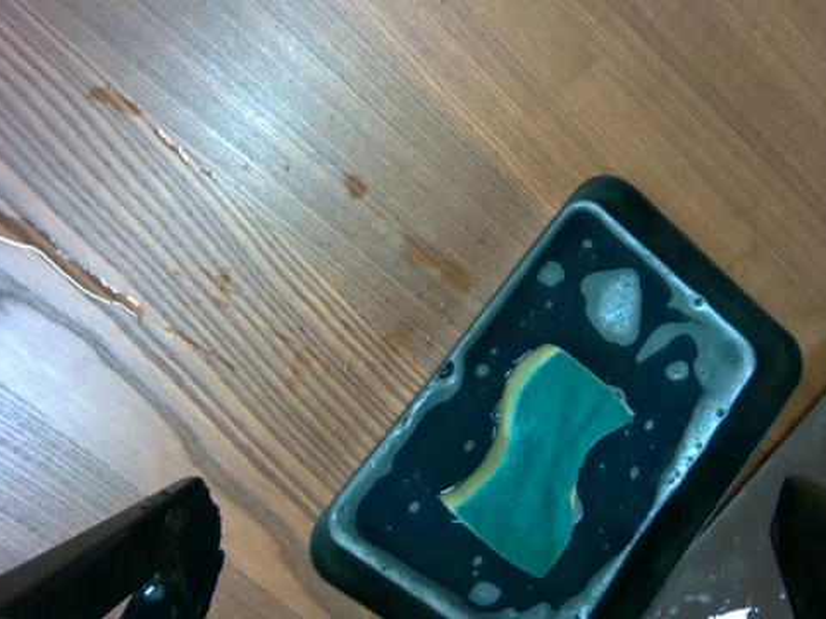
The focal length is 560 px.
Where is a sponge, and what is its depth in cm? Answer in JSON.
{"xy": [513, 501], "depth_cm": 33.4}
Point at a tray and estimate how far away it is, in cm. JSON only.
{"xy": [398, 556], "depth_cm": 32.2}
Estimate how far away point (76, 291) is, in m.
0.287
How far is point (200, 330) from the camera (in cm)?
30.1
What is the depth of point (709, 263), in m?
0.370
